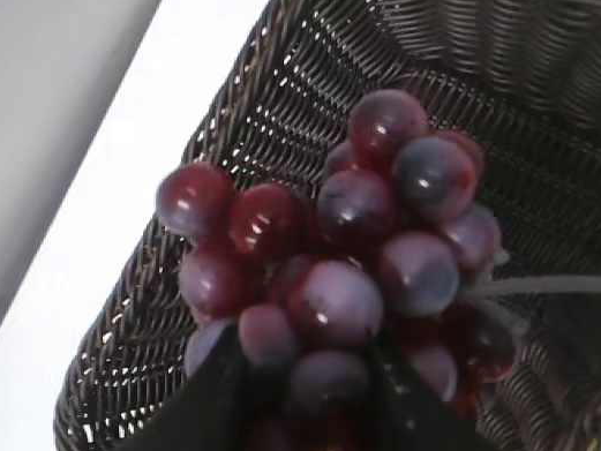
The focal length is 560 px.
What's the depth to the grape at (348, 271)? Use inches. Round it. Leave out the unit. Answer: 4
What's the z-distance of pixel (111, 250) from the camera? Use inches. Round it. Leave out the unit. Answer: 15
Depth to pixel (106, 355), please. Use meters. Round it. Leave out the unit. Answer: 0.29
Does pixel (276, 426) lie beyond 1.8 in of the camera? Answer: yes
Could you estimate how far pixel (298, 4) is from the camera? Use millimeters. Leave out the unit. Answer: 260
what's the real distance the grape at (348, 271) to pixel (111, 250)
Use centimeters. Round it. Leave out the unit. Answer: 32
